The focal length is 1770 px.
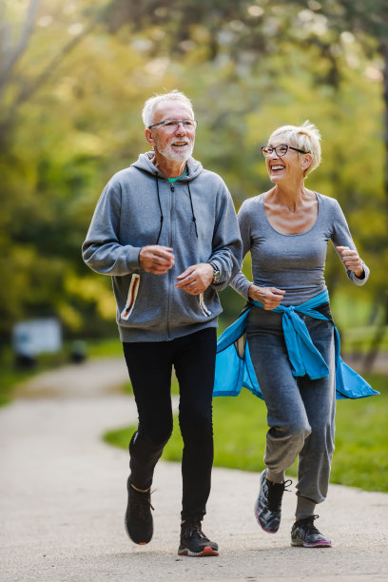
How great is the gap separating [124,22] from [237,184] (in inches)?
746

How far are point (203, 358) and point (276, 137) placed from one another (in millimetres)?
1344

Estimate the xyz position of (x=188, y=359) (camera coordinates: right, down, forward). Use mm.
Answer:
(-26, 343, 8788)

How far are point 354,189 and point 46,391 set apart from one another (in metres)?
10.1

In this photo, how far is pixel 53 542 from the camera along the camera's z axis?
1030 cm

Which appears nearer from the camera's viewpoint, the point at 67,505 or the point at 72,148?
the point at 67,505

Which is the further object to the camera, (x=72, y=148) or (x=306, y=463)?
(x=72, y=148)

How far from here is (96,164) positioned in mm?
55413

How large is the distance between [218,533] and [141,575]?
2611mm

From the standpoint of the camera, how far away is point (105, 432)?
29752 mm

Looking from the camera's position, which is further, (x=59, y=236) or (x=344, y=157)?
(x=59, y=236)

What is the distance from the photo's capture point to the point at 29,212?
47.6 meters

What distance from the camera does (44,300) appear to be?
56.5m

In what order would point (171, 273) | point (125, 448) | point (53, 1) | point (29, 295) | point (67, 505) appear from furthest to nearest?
point (29, 295) > point (53, 1) > point (125, 448) > point (67, 505) > point (171, 273)

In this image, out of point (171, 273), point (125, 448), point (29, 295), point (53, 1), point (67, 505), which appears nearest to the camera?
point (171, 273)

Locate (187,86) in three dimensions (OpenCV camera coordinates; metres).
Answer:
(-0.19, -6.45, 55.58)

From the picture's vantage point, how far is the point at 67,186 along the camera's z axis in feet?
209

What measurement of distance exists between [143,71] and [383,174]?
603 cm

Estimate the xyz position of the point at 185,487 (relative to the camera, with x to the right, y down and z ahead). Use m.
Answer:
(-0.04, 0.98, 8.85)

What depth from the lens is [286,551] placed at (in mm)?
8752

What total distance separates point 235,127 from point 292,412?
146ft

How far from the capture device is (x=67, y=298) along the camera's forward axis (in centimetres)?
5337

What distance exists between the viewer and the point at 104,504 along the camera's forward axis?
1412 centimetres
